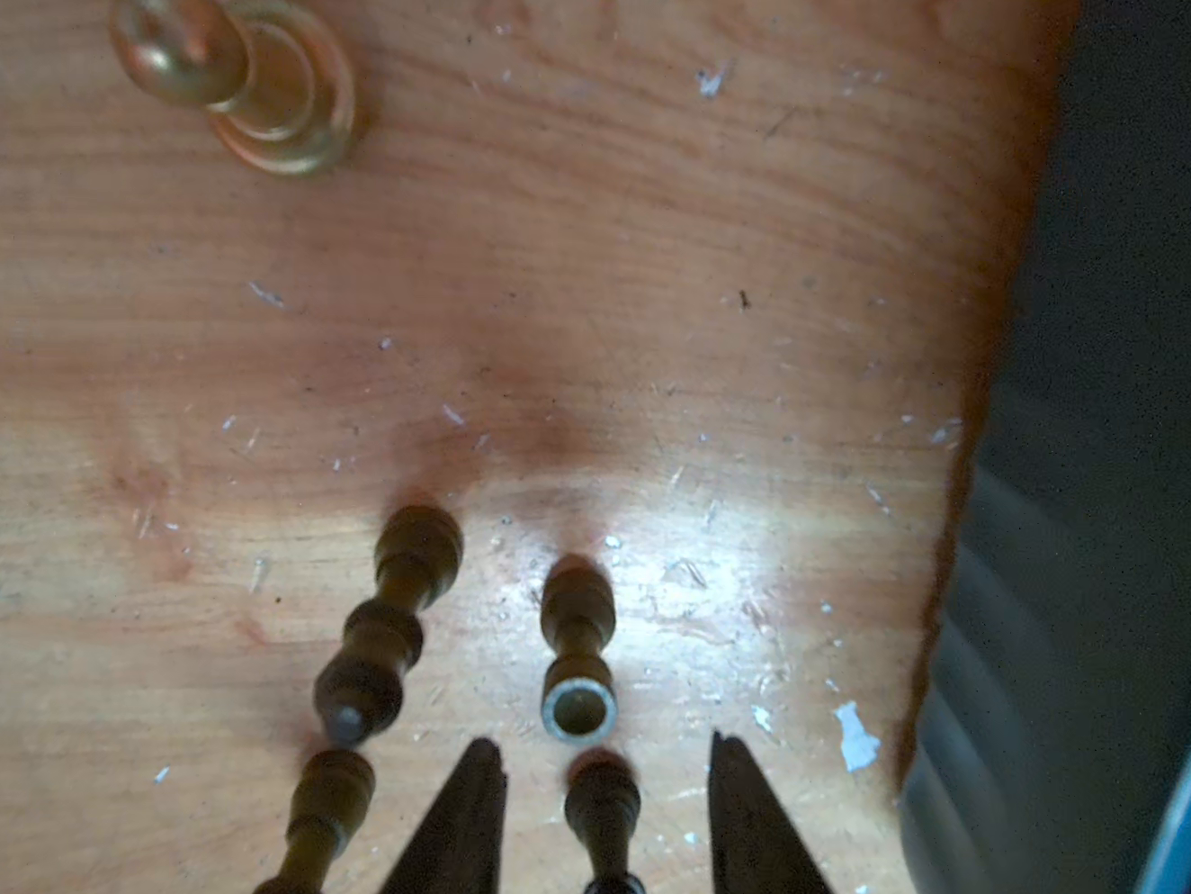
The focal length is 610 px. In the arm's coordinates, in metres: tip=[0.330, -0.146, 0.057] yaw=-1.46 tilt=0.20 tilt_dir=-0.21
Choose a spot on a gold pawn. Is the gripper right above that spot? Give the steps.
Gold pawn: at (237, 76)
Going straight down, the gripper lands at: (591, 713)
Offset right in the image: about -0.045 m
Offset up in the image: about 0.095 m
Image right, in the arm's axes = (cos(yaw), sin(yaw)) = (cos(-1.46), sin(-1.46)) = (0.111, -0.994)
Image up, in the arm's axes = (-sin(yaw), cos(yaw)) = (0.994, 0.111)
Move = offset right * image right + offset up * image up = -0.045 * (0.111, -0.994) + 0.095 * (0.994, 0.111) = (0.089, 0.055) m
Goal = tip + move = (0.330, -0.146) + (0.089, 0.055) = (0.419, -0.091) m
Length of the move = sqrt(0.089^2 + 0.055^2) = 0.105 m
Lined up (within 0.02 m)? 0.105 >= 0.02, so no
